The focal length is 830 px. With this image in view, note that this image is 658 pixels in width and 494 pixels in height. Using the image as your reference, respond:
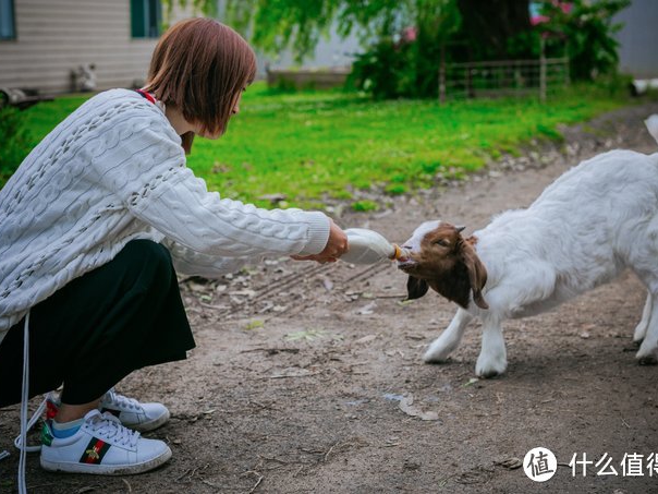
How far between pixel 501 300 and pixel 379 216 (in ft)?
11.5

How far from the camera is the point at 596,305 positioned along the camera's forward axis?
5.37 m

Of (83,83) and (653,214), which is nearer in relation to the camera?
(653,214)

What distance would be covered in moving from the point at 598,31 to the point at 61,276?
17639 mm

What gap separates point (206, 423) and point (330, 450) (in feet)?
2.10

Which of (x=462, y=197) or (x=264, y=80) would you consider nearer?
(x=462, y=197)

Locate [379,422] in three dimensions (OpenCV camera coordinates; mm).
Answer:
(229, 792, 3722)

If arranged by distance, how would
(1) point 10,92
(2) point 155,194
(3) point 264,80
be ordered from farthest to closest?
(3) point 264,80 → (1) point 10,92 → (2) point 155,194

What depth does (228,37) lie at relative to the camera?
3168mm

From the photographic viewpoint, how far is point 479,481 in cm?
313

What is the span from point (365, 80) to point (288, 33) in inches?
90.5

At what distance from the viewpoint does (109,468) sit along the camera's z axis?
10.6ft

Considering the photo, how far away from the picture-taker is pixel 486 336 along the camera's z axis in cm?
420

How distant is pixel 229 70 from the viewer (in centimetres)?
315

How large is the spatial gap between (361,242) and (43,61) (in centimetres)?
1732

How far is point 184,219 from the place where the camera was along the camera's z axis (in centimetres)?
290

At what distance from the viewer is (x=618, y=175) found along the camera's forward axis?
4503 millimetres

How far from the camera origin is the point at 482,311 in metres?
4.18

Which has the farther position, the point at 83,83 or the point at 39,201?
the point at 83,83

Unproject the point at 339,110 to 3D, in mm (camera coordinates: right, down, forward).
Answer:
(203, -2671, 16186)

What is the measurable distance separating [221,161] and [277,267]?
3.70 meters

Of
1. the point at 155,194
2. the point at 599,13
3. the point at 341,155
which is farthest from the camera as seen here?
the point at 599,13

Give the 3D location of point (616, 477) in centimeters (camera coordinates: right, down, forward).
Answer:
(109, 87, 312)
